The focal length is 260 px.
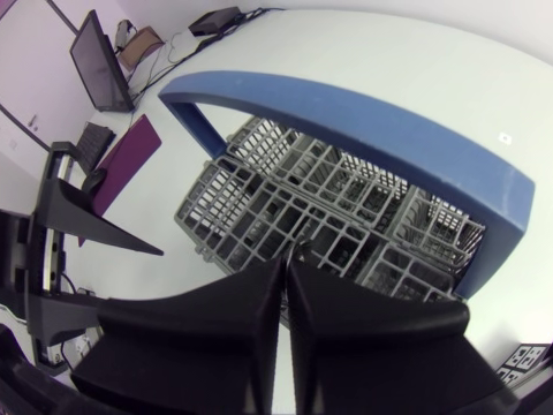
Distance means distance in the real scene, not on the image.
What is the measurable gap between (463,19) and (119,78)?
93.6 cm

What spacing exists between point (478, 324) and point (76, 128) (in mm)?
2712

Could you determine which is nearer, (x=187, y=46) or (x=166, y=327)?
(x=166, y=327)

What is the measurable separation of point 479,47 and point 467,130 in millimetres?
231

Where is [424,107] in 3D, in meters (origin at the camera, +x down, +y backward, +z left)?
(-0.136, -0.301, -0.204)

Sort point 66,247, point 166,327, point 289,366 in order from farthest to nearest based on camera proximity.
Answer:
point 66,247
point 289,366
point 166,327

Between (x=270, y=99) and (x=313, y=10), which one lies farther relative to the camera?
(x=313, y=10)

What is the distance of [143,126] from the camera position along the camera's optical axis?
2.079 feet

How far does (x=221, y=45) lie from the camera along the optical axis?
2.273 feet

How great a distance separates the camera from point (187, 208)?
0.221 m

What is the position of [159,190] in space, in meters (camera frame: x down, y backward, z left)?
(-0.029, -0.458, 0.220)

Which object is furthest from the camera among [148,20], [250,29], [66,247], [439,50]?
[148,20]

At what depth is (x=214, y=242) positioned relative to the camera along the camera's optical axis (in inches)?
7.67

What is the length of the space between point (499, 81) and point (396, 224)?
0.363 meters

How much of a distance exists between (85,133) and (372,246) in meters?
1.213

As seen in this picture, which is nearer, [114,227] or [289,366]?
[114,227]

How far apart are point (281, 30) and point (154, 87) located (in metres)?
0.478

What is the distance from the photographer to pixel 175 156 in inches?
19.09

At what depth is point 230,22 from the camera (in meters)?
0.742

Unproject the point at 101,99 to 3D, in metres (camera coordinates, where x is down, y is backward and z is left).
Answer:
(-0.449, -0.876, 0.760)

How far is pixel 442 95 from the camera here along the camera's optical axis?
11.67 inches

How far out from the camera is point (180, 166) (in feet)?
1.516

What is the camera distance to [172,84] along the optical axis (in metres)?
0.137
